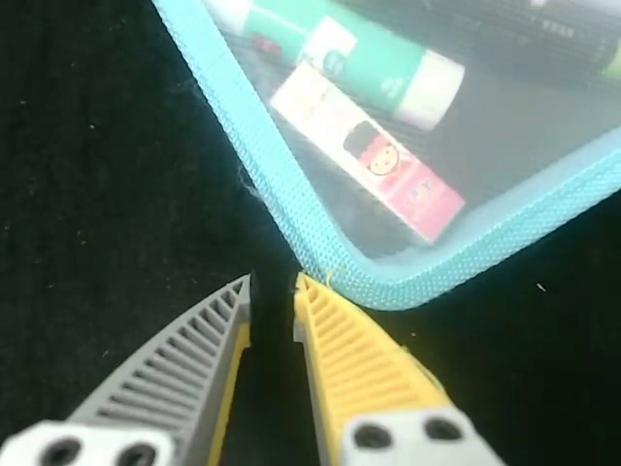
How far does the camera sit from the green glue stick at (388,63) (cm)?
Roughly 16.3cm from the viewpoint.
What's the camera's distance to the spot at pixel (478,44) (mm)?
That's 163mm.
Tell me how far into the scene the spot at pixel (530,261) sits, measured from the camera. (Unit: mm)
Somewhere near 148mm.
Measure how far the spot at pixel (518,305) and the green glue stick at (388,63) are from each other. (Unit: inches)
I'd say 3.8in.
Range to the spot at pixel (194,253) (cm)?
Around 16.2cm.
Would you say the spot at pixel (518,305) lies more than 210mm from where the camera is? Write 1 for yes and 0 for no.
0
